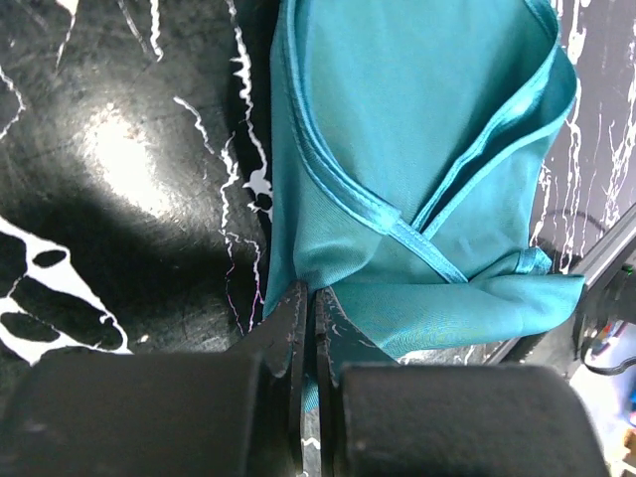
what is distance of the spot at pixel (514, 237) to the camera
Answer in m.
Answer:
0.246 metres.
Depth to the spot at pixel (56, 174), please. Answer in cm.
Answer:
9.9 centimetres.
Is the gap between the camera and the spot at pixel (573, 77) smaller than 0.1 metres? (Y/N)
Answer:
N.
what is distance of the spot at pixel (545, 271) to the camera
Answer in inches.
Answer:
10.0 inches.
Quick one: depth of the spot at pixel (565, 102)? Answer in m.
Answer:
0.221 metres.
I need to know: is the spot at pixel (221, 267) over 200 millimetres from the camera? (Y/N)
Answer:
N.
